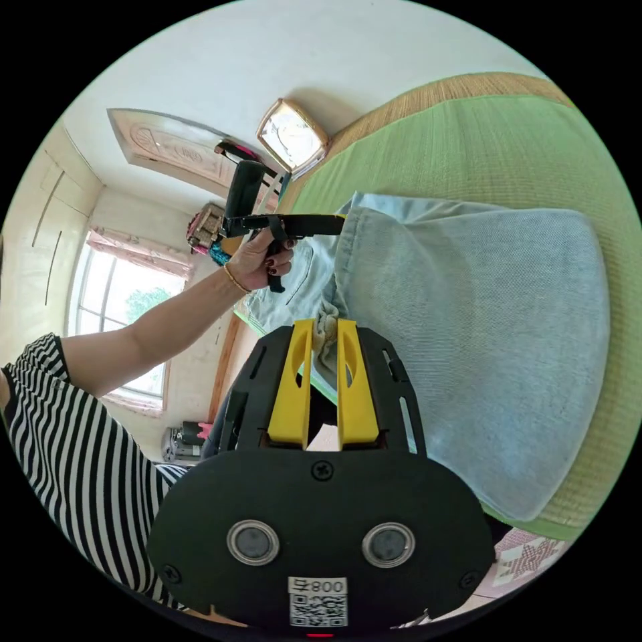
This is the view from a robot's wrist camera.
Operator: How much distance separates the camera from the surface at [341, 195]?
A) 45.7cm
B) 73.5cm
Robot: A) 45.7cm
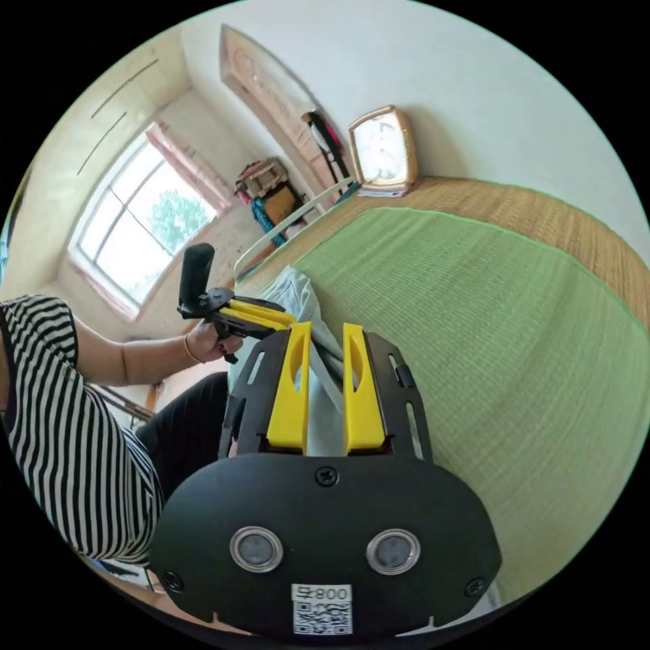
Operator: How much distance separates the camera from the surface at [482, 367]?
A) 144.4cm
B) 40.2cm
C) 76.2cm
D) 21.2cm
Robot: D) 21.2cm
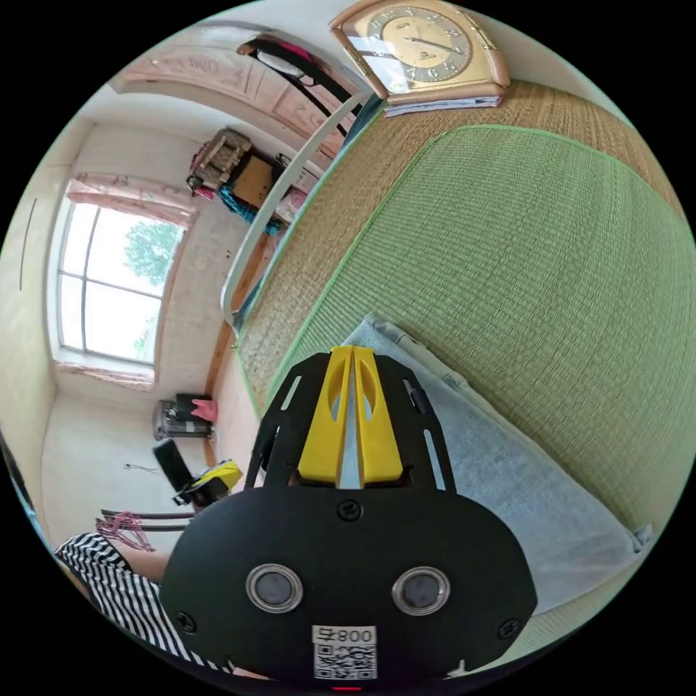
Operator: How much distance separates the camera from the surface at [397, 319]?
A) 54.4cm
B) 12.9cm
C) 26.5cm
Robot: C) 26.5cm
